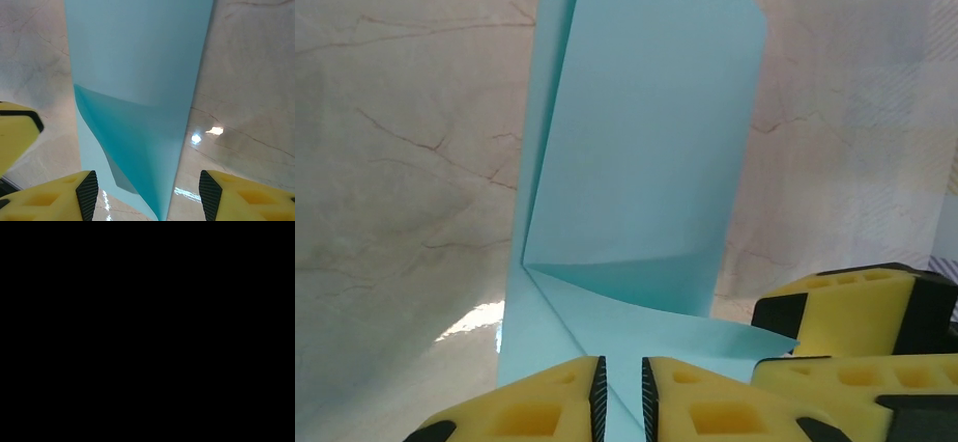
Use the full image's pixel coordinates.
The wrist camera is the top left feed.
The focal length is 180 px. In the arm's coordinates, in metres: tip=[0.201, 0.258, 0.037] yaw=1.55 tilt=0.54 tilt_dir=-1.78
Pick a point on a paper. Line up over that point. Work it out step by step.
Paper: at (138, 60)
Going straight down, the gripper lands at: (170, 151)
Error right in the picture ≈ -0.021 m
Error up in the picture ≈ 0.056 m
Picture right, in the arm's axes = (cos(yaw), sin(yaw)) = (cos(1.55), sin(1.55)) = (0.021, 1.000)
Picture up, in the arm's axes = (-sin(yaw), cos(yaw)) = (-1.000, 0.021)
Move = error right · picture right + error up · picture up = -0.021 · (0.021, 1.000) + 0.056 · (-1.000, 0.021) = (-0.056, -0.020) m
New position = tip + move = (0.201, 0.258) + (-0.056, -0.020) = (0.145, 0.238) m
Distance to move = √((-0.056)² + (-0.020)²) = 0.059 m
Already lined up (within 0.02 m)? 0.059 ≥ 0.02, so no
